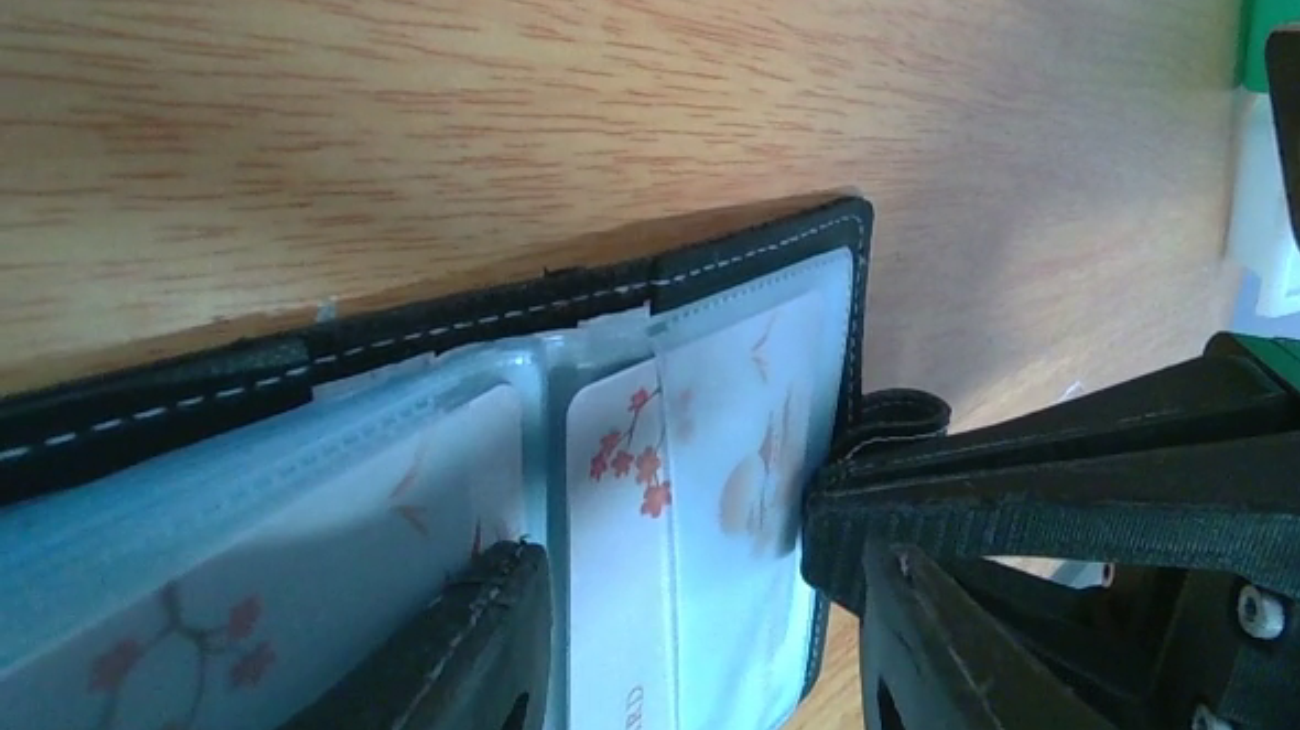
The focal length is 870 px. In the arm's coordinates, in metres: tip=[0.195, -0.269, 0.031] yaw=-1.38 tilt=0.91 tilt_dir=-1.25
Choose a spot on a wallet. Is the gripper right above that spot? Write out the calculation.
Wallet: at (280, 541)
Going straight down, the gripper lands at: (604, 538)
Offset right in the picture ~ -0.038 m
Offset up in the picture ~ 0.023 m
Picture right, in the arm's axes = (cos(yaw), sin(yaw)) = (cos(-1.38), sin(-1.38)) = (0.190, -0.982)
Picture up, in the arm's axes = (-sin(yaw), cos(yaw)) = (0.982, 0.190)
Move = offset right * picture right + offset up * picture up = -0.038 * (0.190, -0.982) + 0.023 * (0.982, 0.190) = (0.015, 0.042) m
Goal = tip + move = (0.195, -0.269) + (0.015, 0.042) = (0.210, -0.227) m
Length of the move = sqrt(0.015**2 + 0.042**2) = 0.045 m
Lined up (within 0.02 m)? 0.045 >= 0.02, so no
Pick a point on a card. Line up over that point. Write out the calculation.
Card: at (620, 468)
Going straight down, the gripper lands at: (604, 538)
Offset right in the picture ~ 0.003 m
Offset up in the picture ~ 0.009 m
Picture right, in the arm's axes = (cos(yaw), sin(yaw)) = (cos(-1.38), sin(-1.38)) = (0.190, -0.982)
Picture up, in the arm's axes = (-sin(yaw), cos(yaw)) = (0.982, 0.190)
Move = offset right * picture right + offset up * picture up = 0.003 * (0.190, -0.982) + 0.009 * (0.982, 0.190) = (0.009, -0.001) m
Goal = tip + move = (0.195, -0.269) + (0.009, -0.001) = (0.204, -0.270) m
Length of the move = sqrt(0.009**2 + (-0.001)**2) = 0.009 m
Lined up already (within 0.02 m)? 0.009 < 0.02, so yes
